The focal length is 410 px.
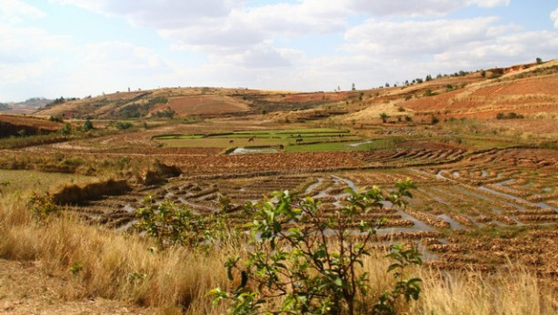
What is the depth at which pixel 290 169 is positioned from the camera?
26.5m

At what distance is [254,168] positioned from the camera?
27.3 meters

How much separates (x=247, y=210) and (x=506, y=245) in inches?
410

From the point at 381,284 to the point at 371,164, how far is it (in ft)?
77.5

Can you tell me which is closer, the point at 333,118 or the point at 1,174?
the point at 1,174

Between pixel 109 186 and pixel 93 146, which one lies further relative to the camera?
pixel 93 146

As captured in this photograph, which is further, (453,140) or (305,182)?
(453,140)

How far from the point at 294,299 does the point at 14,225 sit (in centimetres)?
568

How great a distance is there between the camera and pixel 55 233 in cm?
606

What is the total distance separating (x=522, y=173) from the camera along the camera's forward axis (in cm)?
2334

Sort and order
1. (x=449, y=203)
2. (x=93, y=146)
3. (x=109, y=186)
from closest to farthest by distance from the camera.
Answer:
(x=449, y=203), (x=109, y=186), (x=93, y=146)

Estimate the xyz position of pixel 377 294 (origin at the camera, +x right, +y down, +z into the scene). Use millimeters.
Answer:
(1048, 1454, 4312)

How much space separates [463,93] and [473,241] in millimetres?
52314

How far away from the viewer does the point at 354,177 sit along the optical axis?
78.7 ft

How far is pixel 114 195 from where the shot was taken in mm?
20422

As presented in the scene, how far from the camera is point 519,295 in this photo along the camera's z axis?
4023 millimetres

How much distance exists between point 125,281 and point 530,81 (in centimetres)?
6029

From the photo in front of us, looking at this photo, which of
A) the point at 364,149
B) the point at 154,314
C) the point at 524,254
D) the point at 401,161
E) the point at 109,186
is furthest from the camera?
the point at 364,149

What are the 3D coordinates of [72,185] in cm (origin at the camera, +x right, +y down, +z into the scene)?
(-967, 130, 1897)

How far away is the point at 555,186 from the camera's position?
19.8 metres

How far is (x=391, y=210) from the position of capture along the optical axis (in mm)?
15984

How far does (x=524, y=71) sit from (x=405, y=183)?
74032 millimetres

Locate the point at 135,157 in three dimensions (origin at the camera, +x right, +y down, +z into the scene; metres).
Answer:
(-11.00, 0.03, 31.19)
